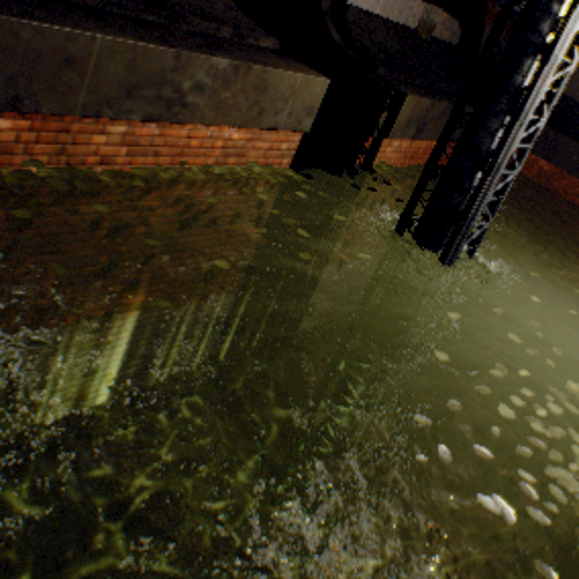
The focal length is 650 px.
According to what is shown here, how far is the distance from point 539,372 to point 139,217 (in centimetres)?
1032

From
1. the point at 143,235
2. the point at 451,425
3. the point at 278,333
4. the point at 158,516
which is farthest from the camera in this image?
the point at 451,425

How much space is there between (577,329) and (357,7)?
27.7 ft

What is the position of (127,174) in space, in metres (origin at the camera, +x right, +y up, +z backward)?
(-1.41, 1.07, -6.11)

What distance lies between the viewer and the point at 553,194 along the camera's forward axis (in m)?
13.7

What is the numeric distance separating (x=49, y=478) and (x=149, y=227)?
9.15 feet

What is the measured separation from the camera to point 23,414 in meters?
7.29

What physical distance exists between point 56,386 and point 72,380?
0.18 metres

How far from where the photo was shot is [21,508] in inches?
283

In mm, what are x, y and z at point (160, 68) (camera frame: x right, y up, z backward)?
(-1074, 1916, -5651)

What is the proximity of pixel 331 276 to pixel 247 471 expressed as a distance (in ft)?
10.8

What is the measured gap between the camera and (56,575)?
7018 mm

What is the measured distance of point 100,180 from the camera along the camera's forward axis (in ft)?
19.0

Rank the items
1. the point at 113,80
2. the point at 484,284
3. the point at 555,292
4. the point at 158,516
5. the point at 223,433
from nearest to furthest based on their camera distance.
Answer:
1. the point at 113,80
2. the point at 158,516
3. the point at 223,433
4. the point at 555,292
5. the point at 484,284

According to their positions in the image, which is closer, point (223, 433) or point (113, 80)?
point (113, 80)

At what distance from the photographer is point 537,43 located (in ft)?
20.1

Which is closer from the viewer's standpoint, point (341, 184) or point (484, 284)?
point (341, 184)

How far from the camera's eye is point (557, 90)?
655 cm

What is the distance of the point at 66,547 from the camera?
718 cm

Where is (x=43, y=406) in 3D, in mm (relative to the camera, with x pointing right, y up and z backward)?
(-2439, -1141, -7444)

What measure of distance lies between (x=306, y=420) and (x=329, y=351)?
9.25 feet

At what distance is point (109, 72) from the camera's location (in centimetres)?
534

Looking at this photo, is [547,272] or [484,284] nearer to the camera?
[547,272]
